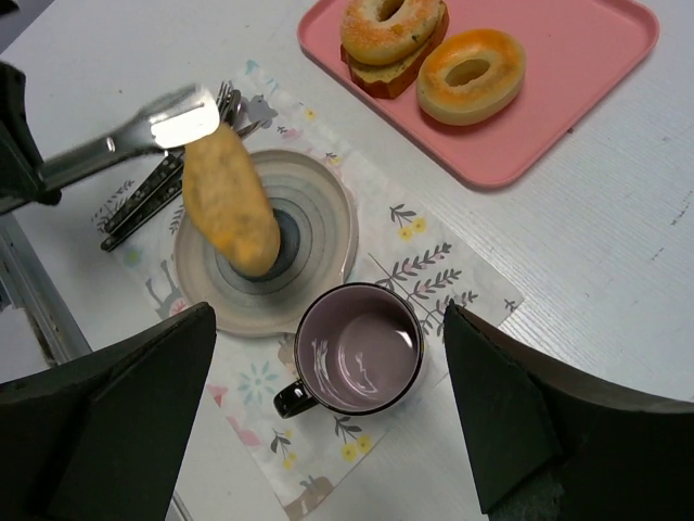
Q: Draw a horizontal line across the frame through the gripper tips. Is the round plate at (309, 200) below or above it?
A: above
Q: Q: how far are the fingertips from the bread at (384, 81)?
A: 0.326 m
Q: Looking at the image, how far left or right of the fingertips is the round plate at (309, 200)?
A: 0.032 m to the left
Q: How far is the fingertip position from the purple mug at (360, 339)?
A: 0.222 m
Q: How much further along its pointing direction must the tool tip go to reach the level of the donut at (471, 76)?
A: 0.302 m
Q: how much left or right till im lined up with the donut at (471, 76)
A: 0.119 m to the right
